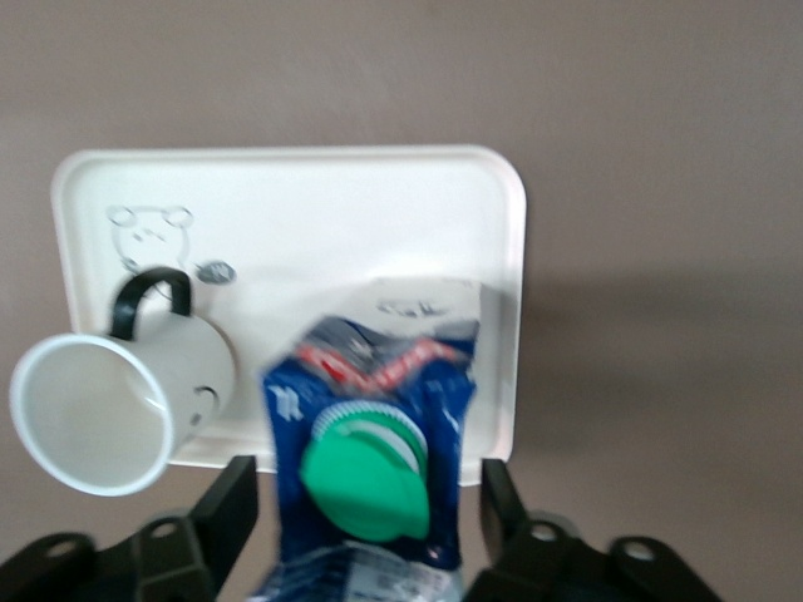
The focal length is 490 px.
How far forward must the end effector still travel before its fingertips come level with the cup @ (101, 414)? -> 0.15m
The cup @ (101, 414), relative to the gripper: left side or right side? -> Left
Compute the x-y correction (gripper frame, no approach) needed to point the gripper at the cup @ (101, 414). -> Left by 0.19m, down by 0.03m
